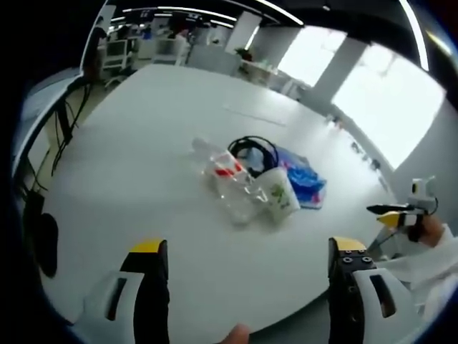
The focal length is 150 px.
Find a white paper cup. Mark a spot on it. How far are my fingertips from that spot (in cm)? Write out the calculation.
Where the fingertips would meet: pixel (241, 234), depth ~ 12.4 cm
White paper cup: pixel (273, 182), depth ~ 25.2 cm
Ahead = object depth - fingertip depth = 25.2 - 12.4 = 12.8 cm
Right of the fingertips ~ 5.1 cm
Down from the fingertips ~ -4.0 cm
Distance = sqrt(ahead**2 + right**2 + down**2) = sqrt(12.8**2 + 5.1**2 + (-4.0)**2) = 14.3 cm
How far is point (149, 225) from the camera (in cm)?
17.9
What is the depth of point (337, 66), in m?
2.02
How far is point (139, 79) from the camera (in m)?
0.45
